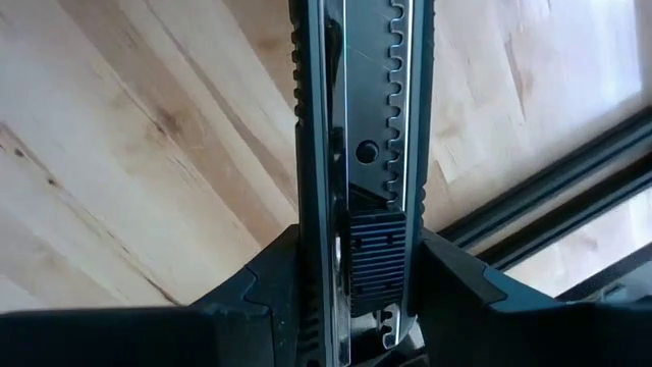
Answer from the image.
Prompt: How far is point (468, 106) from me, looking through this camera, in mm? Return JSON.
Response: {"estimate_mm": 283}

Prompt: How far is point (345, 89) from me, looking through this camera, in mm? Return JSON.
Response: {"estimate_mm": 74}

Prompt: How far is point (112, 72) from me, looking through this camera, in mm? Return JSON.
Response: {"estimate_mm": 222}

